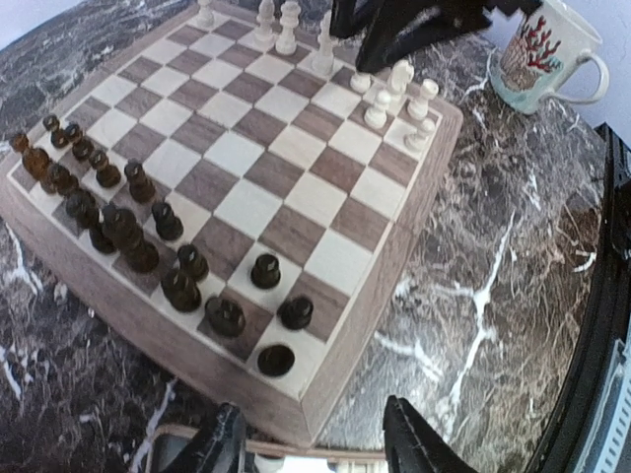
Only counting the approach direction, the patterned mug is forward of the fingertip plane by 243 mm.
Measured left/right from the fingertips, the chessboard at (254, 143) sits 38 mm to the left.
The fingertips would draw level with the chessboard after a forward move of 160 mm.
Measured in the wrist cam image, the patterned mug's vertical distance from the end effector's aim line is 176 mm up.
To be in line with the patterned mug, the fingertips should slide 253 mm to the right.
